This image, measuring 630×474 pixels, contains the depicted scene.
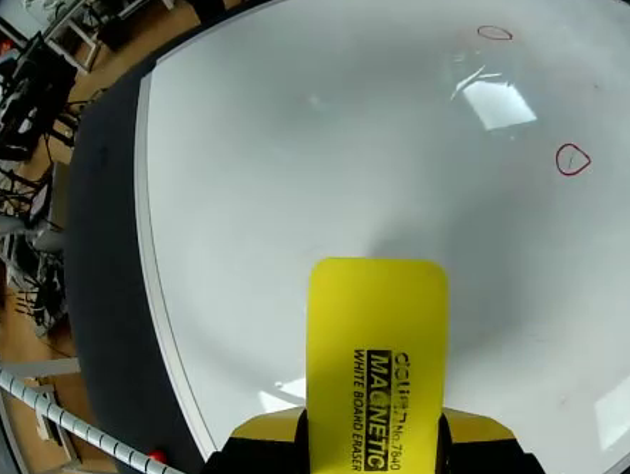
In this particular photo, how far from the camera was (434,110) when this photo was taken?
7.75 inches

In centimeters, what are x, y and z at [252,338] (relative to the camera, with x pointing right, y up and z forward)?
(-4.3, -6.4, 18.6)

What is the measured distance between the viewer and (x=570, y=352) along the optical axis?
13.3 centimetres

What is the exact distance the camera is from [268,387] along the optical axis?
0.576 feet

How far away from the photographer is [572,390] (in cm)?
12.5

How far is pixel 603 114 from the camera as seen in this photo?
16.5 cm

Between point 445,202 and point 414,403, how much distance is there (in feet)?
0.444

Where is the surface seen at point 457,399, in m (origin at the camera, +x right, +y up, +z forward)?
(0.084, -0.097, 0.147)

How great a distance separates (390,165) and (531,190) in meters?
0.101

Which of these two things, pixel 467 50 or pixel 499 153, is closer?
pixel 499 153

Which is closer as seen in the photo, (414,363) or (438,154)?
(414,363)

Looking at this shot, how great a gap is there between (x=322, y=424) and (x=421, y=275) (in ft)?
0.194

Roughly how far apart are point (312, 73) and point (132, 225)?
201 mm

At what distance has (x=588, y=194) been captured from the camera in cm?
15.5

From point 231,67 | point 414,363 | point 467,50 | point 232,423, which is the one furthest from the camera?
point 231,67

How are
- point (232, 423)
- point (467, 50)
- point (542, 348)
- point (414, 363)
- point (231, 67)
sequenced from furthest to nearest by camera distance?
point (231, 67) > point (467, 50) > point (232, 423) > point (542, 348) > point (414, 363)

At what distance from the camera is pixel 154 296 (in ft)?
0.698

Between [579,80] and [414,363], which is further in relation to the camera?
[579,80]

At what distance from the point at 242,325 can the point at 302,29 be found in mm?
276

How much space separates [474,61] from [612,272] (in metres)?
0.207

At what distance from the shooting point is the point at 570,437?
0.377ft

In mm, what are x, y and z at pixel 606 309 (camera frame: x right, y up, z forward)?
(203, -43, 132)

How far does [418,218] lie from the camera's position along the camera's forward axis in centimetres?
18.0
